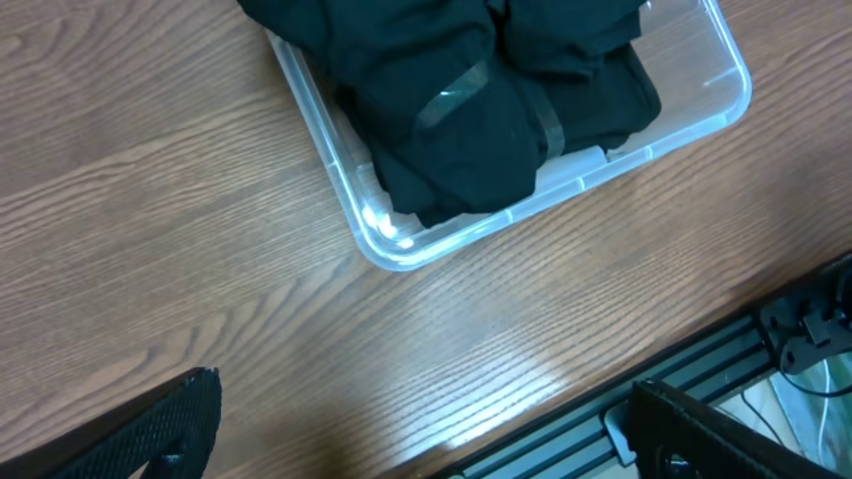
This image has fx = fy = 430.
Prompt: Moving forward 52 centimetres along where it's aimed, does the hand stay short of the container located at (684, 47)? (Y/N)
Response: N

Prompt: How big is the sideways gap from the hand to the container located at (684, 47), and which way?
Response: right 18.5 centimetres

